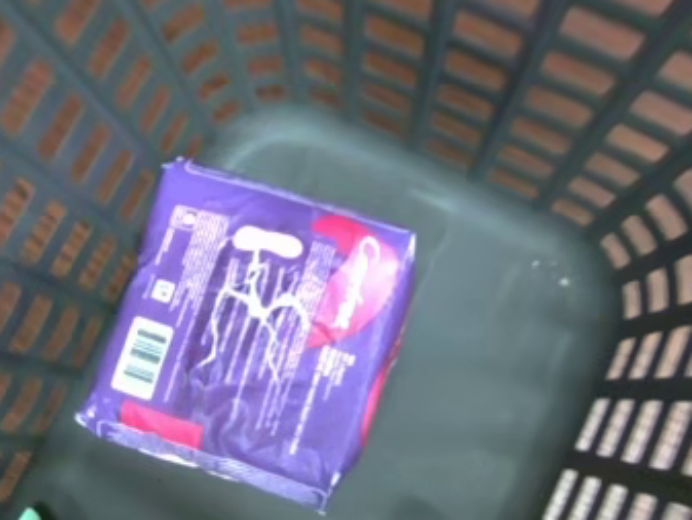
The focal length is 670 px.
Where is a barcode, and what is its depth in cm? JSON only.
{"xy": [144, 350], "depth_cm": 28.7}
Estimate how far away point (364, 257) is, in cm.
28.3
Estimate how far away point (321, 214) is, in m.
0.289
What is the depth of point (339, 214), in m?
0.290
